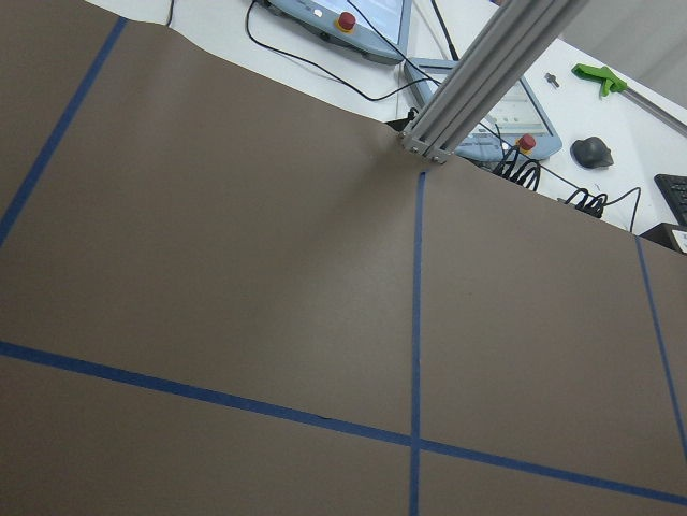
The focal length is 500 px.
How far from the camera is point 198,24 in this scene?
767 millimetres

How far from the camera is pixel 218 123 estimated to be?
0.560m

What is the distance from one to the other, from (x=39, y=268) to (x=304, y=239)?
0.246 meters

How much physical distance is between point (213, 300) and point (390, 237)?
225 millimetres

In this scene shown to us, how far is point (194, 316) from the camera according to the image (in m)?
0.450

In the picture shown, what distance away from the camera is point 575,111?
112.2cm

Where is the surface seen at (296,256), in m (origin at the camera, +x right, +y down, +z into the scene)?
(-0.049, -0.005, 0.523)

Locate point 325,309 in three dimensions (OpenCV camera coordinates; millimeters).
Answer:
(-19, 49, 509)

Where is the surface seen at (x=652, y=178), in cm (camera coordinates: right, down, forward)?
(69.7, -18.5, 112.7)

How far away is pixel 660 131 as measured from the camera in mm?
1256

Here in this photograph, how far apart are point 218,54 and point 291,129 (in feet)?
0.834

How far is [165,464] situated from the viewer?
38.8 cm

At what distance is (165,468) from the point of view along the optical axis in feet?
1.270

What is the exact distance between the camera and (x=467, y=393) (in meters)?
0.533

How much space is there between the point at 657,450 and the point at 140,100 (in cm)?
72.7

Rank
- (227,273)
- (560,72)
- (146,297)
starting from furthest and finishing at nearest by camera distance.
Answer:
(560,72) → (227,273) → (146,297)

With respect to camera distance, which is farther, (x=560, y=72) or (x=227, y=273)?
(x=560, y=72)

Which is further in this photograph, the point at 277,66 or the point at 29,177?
the point at 277,66

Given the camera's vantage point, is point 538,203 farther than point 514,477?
Yes

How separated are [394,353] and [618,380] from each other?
12.83 inches

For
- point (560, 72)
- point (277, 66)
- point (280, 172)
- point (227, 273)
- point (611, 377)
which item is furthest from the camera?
point (560, 72)

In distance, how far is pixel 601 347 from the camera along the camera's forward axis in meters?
0.650

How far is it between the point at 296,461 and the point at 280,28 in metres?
0.700
